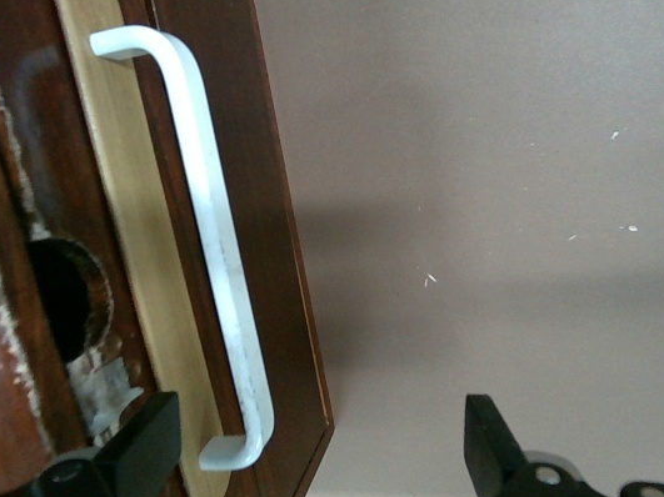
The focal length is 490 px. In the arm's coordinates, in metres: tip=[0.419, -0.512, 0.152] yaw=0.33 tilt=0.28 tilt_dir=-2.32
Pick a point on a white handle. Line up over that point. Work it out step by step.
White handle: at (221, 453)
Where the gripper would land: (396, 280)
Offset right in the picture: about -0.044 m
Offset up in the picture: about -0.024 m
Picture right, in the arm's axes = (cos(yaw), sin(yaw)) = (cos(0.33), sin(0.33)) = (0.946, 0.324)
Picture up, in the arm's axes = (-sin(yaw), cos(yaw)) = (-0.324, 0.946)
Move = offset right * picture right + offset up * picture up = -0.044 * (0.946, 0.324) + (-0.024) * (-0.324, 0.946) = (-0.034, -0.037) m
Goal = tip + move = (0.419, -0.512) + (-0.034, -0.037) = (0.385, -0.549) m
Length of the move = sqrt((-0.034)^2 + (-0.037)^2) = 0.050 m
Lined up before the move (within 0.02 m)? 0.050 >= 0.02, so no
